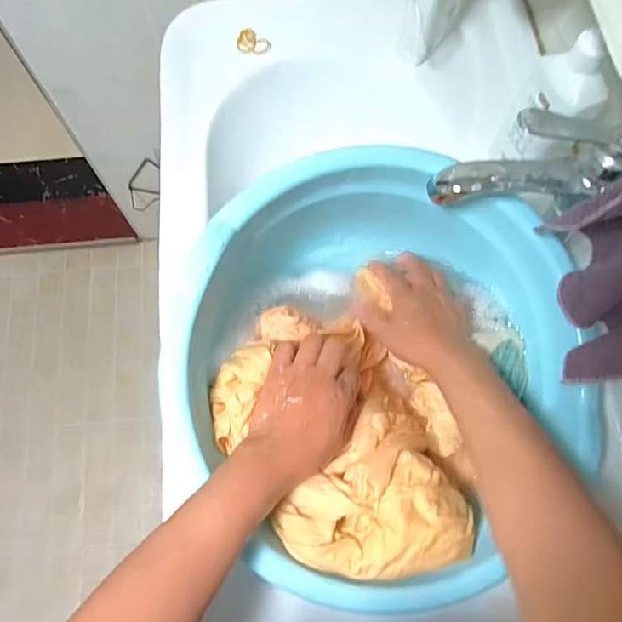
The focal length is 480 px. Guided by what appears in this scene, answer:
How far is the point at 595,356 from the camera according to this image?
35.9 cm

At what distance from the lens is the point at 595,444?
0.42m

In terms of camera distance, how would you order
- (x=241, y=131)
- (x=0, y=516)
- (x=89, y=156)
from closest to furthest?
(x=241, y=131)
(x=89, y=156)
(x=0, y=516)

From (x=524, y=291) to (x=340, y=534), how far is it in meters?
0.29

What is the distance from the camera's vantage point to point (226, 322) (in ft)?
1.55

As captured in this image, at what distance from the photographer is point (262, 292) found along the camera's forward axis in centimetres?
50.5

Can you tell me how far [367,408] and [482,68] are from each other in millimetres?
474

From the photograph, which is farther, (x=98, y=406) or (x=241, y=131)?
(x=98, y=406)

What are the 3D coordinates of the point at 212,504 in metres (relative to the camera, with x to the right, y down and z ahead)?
(-0.070, 0.138, 0.338)

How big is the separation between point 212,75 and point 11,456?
3.545ft

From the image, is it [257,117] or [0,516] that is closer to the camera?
[257,117]

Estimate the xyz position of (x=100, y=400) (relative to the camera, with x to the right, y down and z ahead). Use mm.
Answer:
(-558, 237, 1251)

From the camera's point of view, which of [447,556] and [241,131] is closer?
[447,556]

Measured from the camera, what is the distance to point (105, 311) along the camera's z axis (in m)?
1.31

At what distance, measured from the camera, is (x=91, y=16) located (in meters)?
0.72

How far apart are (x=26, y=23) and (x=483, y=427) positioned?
832 millimetres

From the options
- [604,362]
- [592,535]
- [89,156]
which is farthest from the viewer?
[89,156]

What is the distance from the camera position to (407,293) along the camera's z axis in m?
0.51

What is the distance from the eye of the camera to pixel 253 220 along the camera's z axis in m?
0.42

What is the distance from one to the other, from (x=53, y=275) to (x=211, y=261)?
1.15m

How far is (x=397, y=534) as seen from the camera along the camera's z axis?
0.39 meters

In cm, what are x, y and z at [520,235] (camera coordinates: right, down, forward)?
(19.8, -7.2, 46.0)

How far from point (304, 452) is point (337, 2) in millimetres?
592
